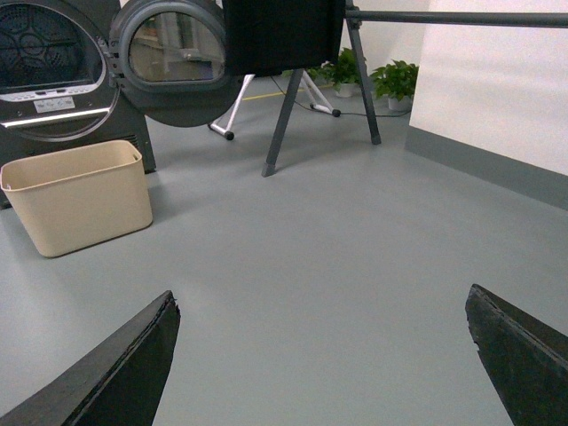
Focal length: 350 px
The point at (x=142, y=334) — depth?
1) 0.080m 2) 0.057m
1
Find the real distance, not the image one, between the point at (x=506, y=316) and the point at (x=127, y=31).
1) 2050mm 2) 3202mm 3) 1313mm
3
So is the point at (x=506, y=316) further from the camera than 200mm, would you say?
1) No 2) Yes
1
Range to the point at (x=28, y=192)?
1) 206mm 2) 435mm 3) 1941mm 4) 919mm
4
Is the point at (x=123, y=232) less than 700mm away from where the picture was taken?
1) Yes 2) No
2
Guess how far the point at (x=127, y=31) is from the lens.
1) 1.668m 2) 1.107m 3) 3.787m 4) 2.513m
2
